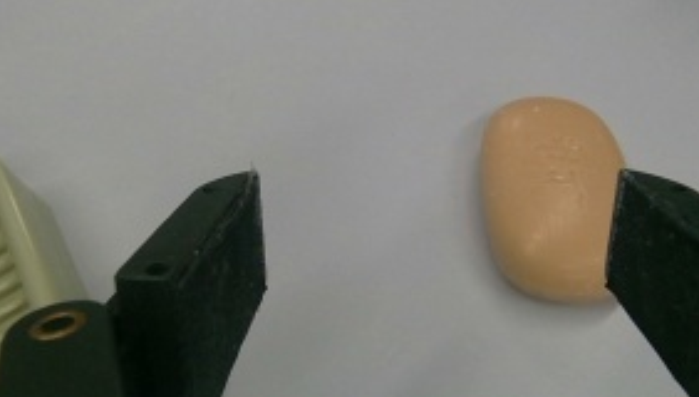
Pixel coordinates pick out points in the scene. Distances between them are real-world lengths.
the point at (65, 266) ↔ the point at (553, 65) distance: 0.232 m
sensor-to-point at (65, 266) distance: 0.201 m
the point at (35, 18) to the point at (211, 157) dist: 0.153 m
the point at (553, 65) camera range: 0.261 m
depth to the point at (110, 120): 0.258 m
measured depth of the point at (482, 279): 0.200 m
